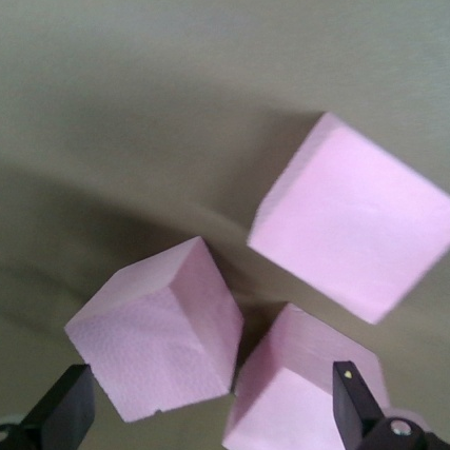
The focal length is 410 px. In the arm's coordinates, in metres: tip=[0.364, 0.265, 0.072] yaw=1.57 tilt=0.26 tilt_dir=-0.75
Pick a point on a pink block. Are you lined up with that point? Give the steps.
Pink block: pixel (157, 334)
Going straight down, the gripper lands at: (243, 283)
Gap right in the image ≈ -0.028 m
Gap up in the image ≈ 0.005 m, ignoring height (the point only appears below the landing spot because of the viewpoint)
Image right, in the arm's axes = (cos(yaw), sin(yaw)) = (cos(1.57), sin(1.57)) = (0.001, 1.000)
Image up, in the arm's axes = (-sin(yaw), cos(yaw)) = (-1.000, 0.001)
Move = gap right × image right + gap up × image up = -0.028 × (0.001, 1.000) + 0.005 × (-1.000, 0.001) = (-0.005, -0.028) m
Target = tip + move = (0.364, 0.265) + (-0.005, -0.028) = (0.359, 0.237) m
Length of the move = √((-0.005)² + (-0.028)²) = 0.028 m
Lined up (within 0.02 m)? 0.028 ≥ 0.02, so no
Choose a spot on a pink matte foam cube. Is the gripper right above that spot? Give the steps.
Pink matte foam cube: pixel (281, 428)
Going straight down, the gripper lands at: (243, 283)
Gap right in the image ≈ 0.027 m
Gap up in the image ≈ -0.044 m
Image right, in the arm's axes = (cos(yaw), sin(yaw)) = (cos(1.57), sin(1.57)) = (0.001, 1.000)
Image up, in the arm's axes = (-sin(yaw), cos(yaw)) = (-1.000, 0.001)
Move = gap right × image right + gap up × image up = 0.027 × (0.001, 1.000) + (-0.044) × (-1.000, 0.001) = (0.044, 0.027) m
Target = tip + move = (0.364, 0.265) + (0.044, 0.027) = (0.408, 0.292) m
Length of the move = √(0.044² + 0.027²) = 0.052 m
Lined up (within 0.02 m)? 0.052 ≥ 0.02, so no
